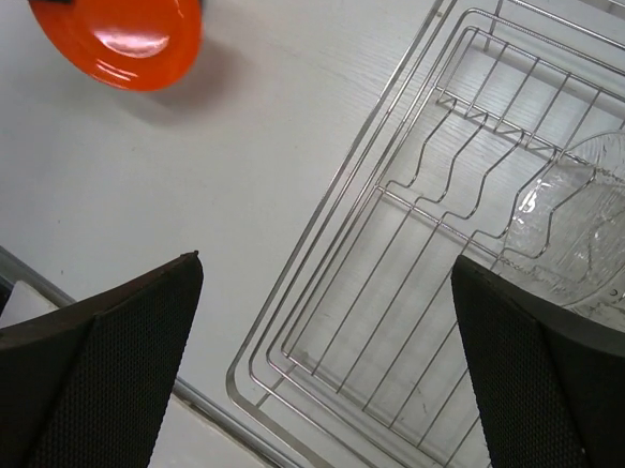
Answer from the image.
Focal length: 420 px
If the image were mirrored left to right before planning, on which side, left or right, would the dish rack at pixel (522, 63) appear?
left
Which image half, left or right, should the arm drop a lid in so it shares a side with the orange plate at pixel (130, 26)?
left
